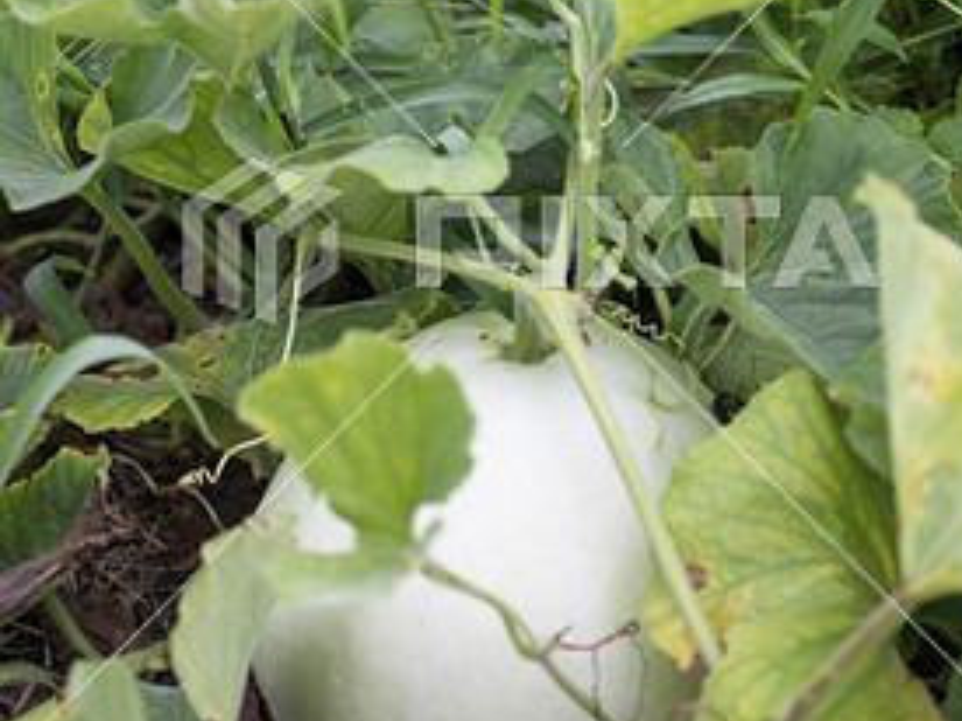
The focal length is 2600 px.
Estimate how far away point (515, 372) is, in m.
1.204
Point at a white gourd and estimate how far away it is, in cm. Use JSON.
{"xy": [460, 666], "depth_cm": 114.4}
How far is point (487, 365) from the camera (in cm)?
121.1
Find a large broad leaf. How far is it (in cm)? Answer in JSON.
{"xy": [792, 617], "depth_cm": 105.9}
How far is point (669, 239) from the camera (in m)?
1.254
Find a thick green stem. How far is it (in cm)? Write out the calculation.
Location: (631, 477)
Endpoints: (550, 295), (715, 663)
Apparent size = sqrt((715 - 550)**2 + (663 - 295)**2) = 403 px
True size ~ 17.6 cm
Distance = focal length * true size / apparent size = 2600 * 17.6 / 403 = 113.5 cm
